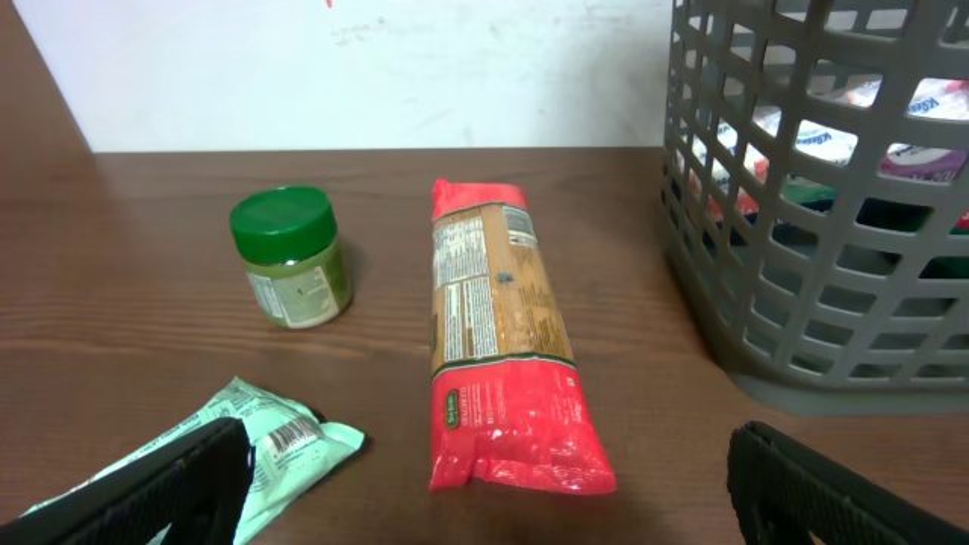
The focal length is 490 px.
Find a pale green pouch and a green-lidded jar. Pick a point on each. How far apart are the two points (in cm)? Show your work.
Pale green pouch: at (300, 445), depth ≈ 24.0 cm
Green-lidded jar: at (280, 221), depth ≈ 31.6 cm
Difference across the image ≈ 12.5 cm
Depth difference = 31.6 − 24.0 = 7.6 cm
Distance = √(difference across the image² + depth difference²) = √(12.5² + 7.6²) = 14.6 cm
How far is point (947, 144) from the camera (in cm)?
16.5
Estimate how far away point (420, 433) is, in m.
0.281
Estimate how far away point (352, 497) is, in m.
0.252
